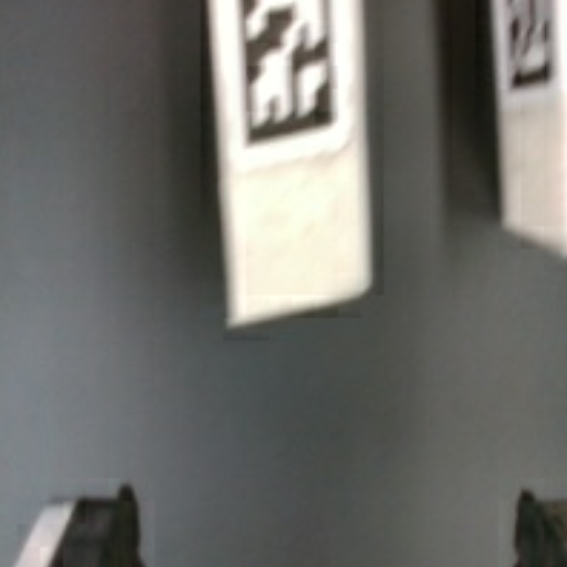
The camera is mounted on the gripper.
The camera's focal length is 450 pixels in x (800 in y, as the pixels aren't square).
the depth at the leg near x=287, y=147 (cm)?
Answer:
Approximately 9.7 centimeters
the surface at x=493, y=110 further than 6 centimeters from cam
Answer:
Yes
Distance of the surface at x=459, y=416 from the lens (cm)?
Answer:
Approximately 13.7 centimeters
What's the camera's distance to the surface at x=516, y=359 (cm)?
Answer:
Approximately 13.6 centimeters
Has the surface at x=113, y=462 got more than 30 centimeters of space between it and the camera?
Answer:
No
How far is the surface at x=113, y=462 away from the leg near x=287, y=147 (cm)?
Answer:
Approximately 8.1 centimeters
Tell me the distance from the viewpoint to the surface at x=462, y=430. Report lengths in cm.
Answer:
Approximately 13.8 centimeters
